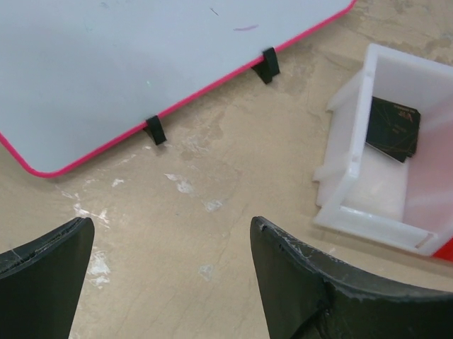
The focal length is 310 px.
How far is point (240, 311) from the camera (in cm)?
30.7
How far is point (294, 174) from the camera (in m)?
0.343
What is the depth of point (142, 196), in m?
0.328
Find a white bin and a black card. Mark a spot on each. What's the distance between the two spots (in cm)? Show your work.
White bin: at (403, 205), depth ≈ 33.8 cm
Black card: at (393, 127), depth ≈ 34.8 cm
Offset across the image ≈ 8.9 cm
Depth offset = 34.8 - 33.8 = 1.0 cm
Total distance = √(offset across the image² + depth offset²) = √(8.9² + 1.0²) = 9.0 cm
